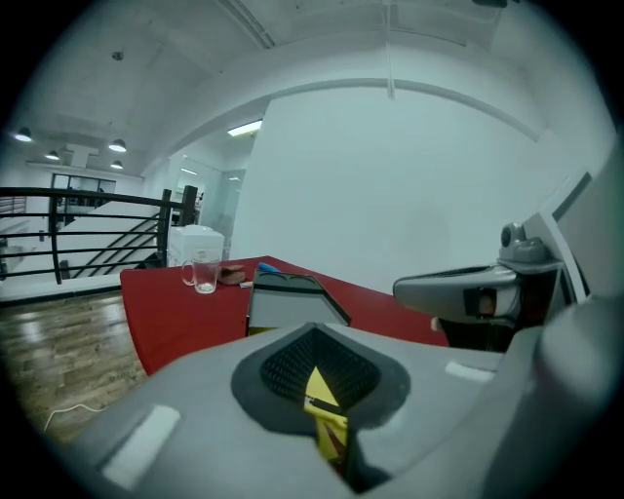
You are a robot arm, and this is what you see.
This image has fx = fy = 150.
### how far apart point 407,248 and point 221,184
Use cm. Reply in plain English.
The distance is about 238.4 cm.

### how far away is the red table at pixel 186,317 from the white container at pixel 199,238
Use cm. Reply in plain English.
That's roughly 53.3 cm.

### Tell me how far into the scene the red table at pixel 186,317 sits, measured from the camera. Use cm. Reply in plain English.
About 20.1 cm from the camera.

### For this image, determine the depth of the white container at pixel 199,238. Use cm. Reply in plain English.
About 59.4 cm from the camera.

